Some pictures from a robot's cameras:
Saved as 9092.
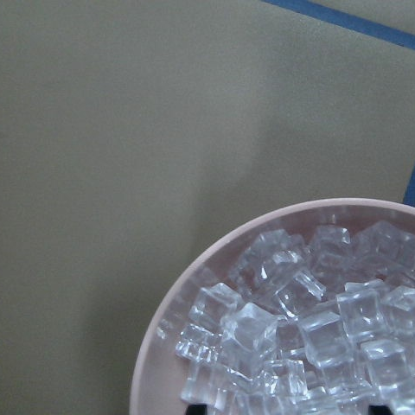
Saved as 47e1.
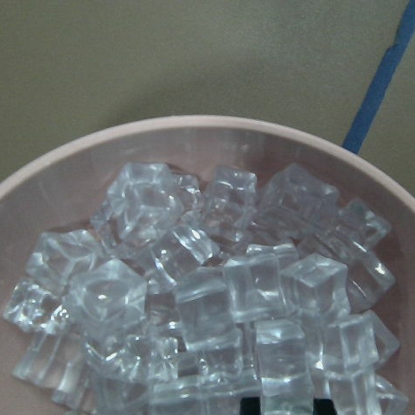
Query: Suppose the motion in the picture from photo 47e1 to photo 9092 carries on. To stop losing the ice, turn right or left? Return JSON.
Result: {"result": "right"}
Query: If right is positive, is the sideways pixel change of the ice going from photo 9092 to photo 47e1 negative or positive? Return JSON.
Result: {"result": "negative"}
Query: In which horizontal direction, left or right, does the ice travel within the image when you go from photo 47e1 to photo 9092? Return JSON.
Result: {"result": "right"}
